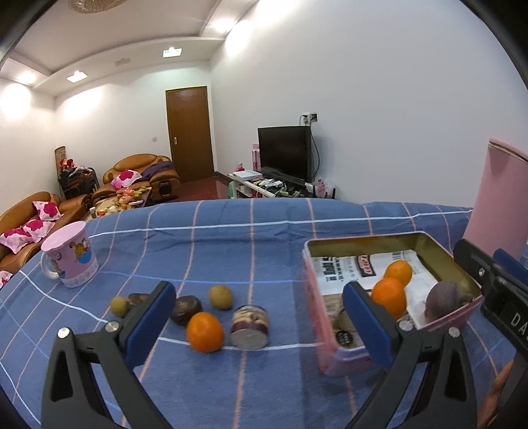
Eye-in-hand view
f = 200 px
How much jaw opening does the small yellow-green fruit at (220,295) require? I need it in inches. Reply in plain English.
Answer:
My estimate is 1.0 inches.
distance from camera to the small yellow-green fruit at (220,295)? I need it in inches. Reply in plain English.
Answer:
Looks like 8.0 inches.
